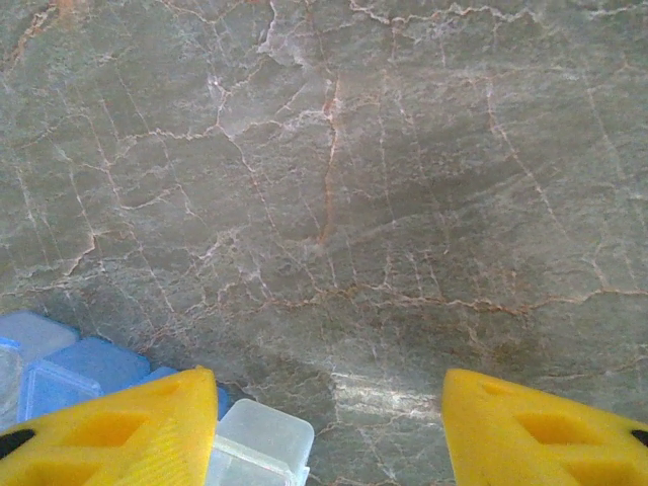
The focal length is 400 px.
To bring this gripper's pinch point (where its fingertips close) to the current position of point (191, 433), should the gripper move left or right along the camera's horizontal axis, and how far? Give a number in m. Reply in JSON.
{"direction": "left", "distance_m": 0.027}

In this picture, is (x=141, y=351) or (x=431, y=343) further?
(x=141, y=351)

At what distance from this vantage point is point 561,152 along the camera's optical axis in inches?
3.58

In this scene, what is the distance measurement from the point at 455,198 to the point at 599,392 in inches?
2.38

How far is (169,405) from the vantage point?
7.2cm

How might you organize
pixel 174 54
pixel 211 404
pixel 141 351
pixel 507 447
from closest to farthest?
1. pixel 507 447
2. pixel 211 404
3. pixel 174 54
4. pixel 141 351

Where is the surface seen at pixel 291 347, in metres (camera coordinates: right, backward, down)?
(-0.011, -0.117, 0.032)

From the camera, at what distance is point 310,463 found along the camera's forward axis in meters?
0.123

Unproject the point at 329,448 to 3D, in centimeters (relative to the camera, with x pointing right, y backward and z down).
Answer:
(0.0, -12.0, 6.3)

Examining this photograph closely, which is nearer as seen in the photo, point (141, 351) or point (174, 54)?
point (174, 54)

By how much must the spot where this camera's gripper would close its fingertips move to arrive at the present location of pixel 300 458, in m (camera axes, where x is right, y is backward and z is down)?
(-0.008, -0.009, 0.022)

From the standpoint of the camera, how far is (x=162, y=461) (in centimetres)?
6.5

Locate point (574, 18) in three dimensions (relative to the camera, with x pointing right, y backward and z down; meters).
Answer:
(0.054, -0.086, -0.048)

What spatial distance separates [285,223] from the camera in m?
0.111

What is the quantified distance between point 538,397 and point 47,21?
0.535 ft

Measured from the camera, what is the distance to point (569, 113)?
0.292ft

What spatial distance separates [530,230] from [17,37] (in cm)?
15.9

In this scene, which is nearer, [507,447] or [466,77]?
[507,447]

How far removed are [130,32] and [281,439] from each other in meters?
0.121

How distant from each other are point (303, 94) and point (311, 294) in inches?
2.13

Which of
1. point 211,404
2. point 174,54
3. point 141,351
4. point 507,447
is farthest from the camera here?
point 141,351

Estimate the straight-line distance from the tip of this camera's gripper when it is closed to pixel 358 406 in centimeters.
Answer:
2.7

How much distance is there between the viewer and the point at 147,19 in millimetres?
110

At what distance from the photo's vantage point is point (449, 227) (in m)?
0.100

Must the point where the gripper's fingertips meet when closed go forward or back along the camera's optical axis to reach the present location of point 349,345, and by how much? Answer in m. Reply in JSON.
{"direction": "forward", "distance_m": 0.019}

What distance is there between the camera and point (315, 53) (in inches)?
3.96

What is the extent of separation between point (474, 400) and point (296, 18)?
98mm
